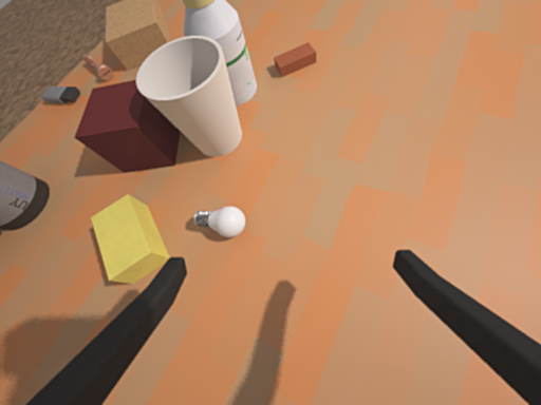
Q: Is the fingertip distance to the cup shorter than 20 cm? True or false?
A: true
Q: Is the fingertip distance to the bottle at x=229, y=38 shorter than 40 cm? True or false?
A: true
Q: Is the fingertip distance to the bulb shorter than 14 cm? True or false?
A: true
Q: Is the fingertip distance to the block at x=129, y=240 shorter than 30 cm? True or false?
A: true
Q: Is the fingertip distance to the bolt shorter than 16 cm? True or false?
A: false
Q: Is the fingertip distance to the cube at x=128, y=129 shorter than 37 cm? True or false?
A: true
Q: In the gripper's frame, what is the left/right and up/down move toward the block at x=295, y=59? In cm, please.
A: 2.4 right, 11.5 up
Q: What's the camera depth reading for the box at x=135, y=31? In cm, please.
A: 30.6
